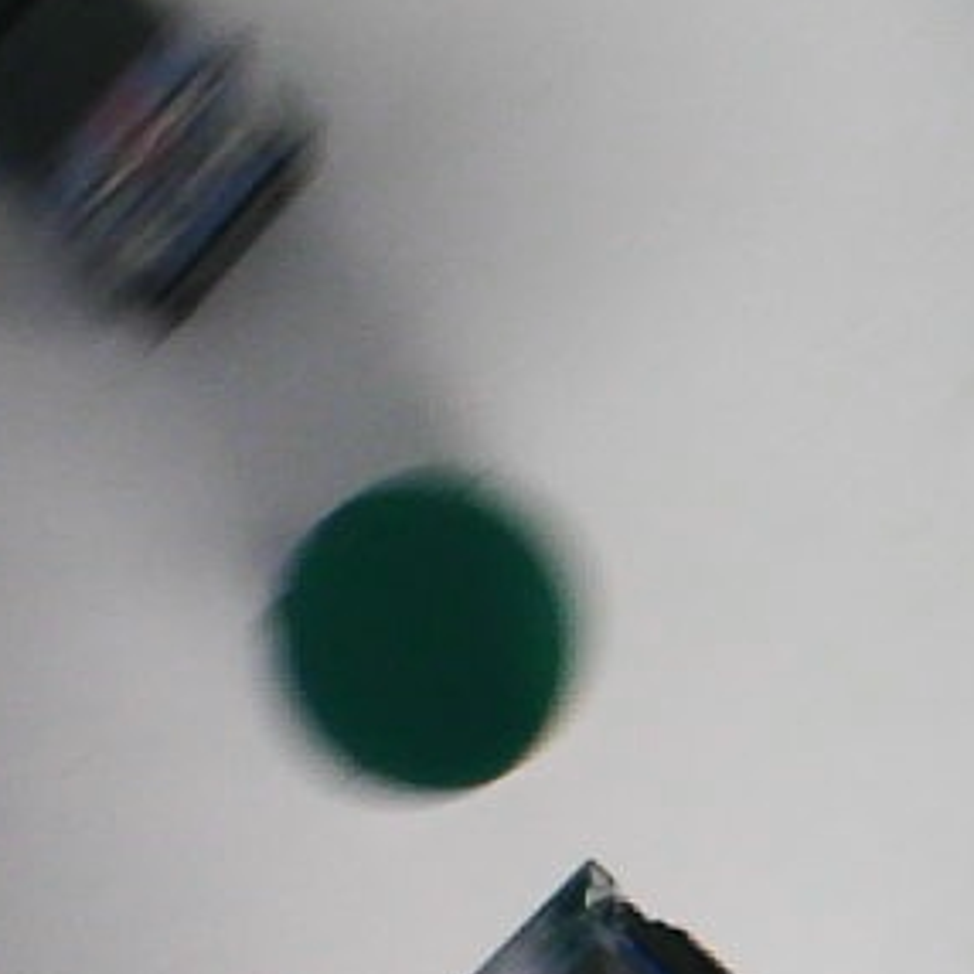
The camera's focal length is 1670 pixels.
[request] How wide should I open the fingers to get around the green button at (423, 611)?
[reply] 3.5 centimetres, roughly.
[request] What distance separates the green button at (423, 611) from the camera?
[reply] Estimated at 20.5 centimetres.
